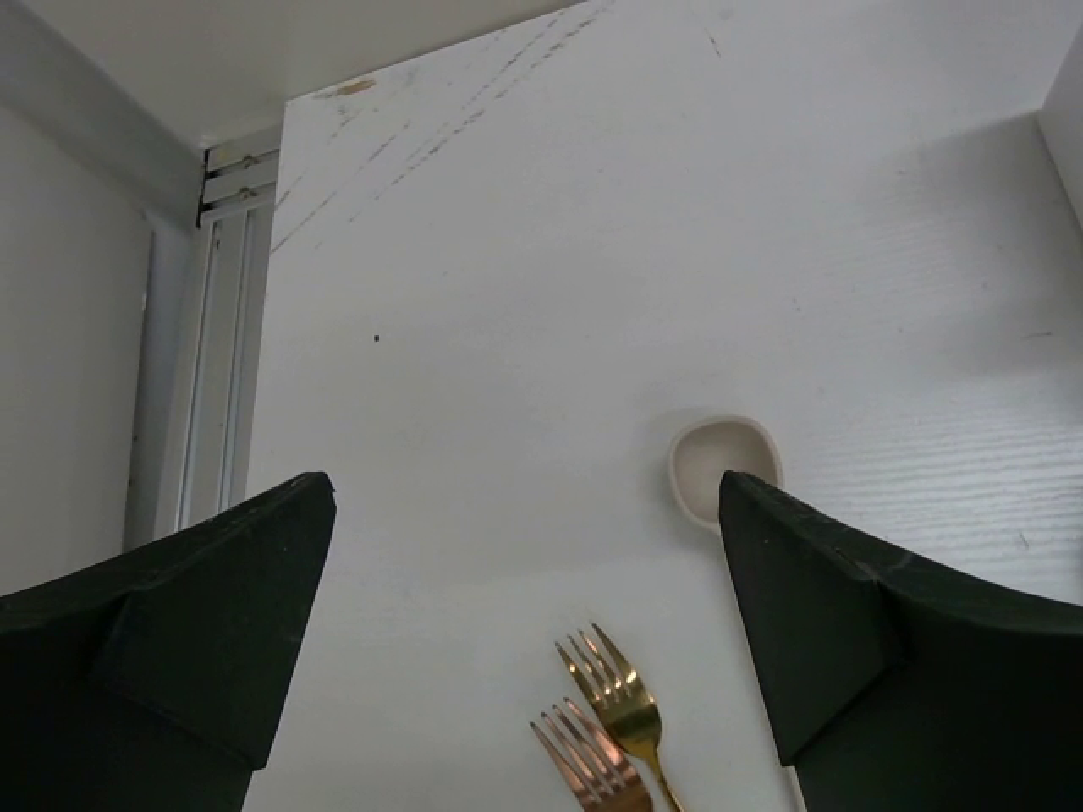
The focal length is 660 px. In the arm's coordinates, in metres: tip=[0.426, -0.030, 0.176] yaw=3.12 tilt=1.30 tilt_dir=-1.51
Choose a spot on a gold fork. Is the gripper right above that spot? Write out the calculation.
Gold fork: pixel (626, 709)
Going straight down, the gripper lands at: (641, 586)
Error right in the image: about -0.009 m
Error up in the image: about -0.050 m
Image right, in the arm's axes = (cos(yaw), sin(yaw)) = (cos(3.12), sin(3.12)) = (-1.000, 0.022)
Image up, in the arm's axes = (-sin(yaw), cos(yaw)) = (-0.022, -1.000)
Move = error right * image right + error up * image up = -0.009 * (-1.000, 0.022) + (-0.050) * (-0.022, -1.000) = (0.010, 0.050) m
Target = tip + move = (0.426, -0.030) + (0.010, 0.050) = (0.436, 0.020) m
Distance to move = sqrt(0.010^2 + 0.050^2) = 0.051 m
Lined up (within 0.02 m)? 0.051 >= 0.02, so no
